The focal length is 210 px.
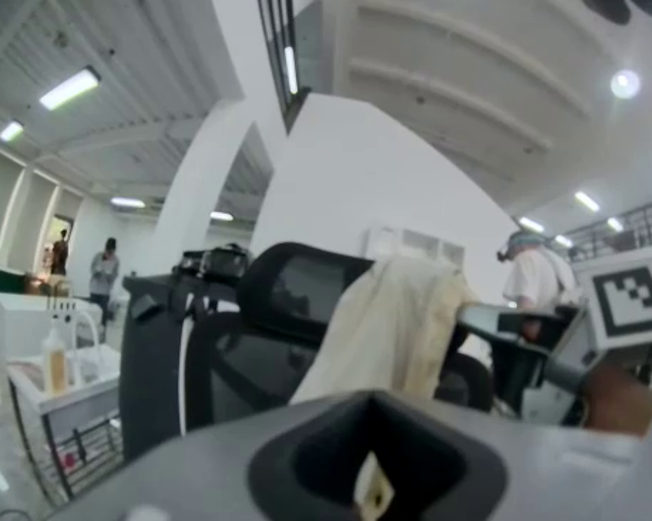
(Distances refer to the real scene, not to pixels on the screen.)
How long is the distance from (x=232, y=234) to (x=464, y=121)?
5.992 m

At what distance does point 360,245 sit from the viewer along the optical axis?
83.39 inches

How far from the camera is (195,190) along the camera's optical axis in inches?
49.19

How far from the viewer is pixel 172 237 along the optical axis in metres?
1.184

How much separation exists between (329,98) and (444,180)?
1.853 meters

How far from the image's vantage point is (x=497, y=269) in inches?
81.95

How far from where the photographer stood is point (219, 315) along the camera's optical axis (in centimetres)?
34.0

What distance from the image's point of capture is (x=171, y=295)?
2.236 ft

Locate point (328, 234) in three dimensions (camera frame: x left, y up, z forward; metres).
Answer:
(-0.018, 0.263, 2.147)

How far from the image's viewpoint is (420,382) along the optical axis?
0.224 meters

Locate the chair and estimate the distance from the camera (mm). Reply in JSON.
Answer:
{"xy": [285, 293], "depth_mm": 334}

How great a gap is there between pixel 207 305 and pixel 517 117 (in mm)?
6499

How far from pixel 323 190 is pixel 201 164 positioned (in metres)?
1.245

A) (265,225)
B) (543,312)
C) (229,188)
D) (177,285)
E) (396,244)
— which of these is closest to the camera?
(543,312)

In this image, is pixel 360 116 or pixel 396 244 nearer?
pixel 396 244

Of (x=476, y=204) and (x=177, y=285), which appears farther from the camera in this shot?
(x=476, y=204)

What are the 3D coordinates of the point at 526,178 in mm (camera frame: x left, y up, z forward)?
(-5671, 2637, 4480)

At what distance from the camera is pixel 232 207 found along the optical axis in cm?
384.0
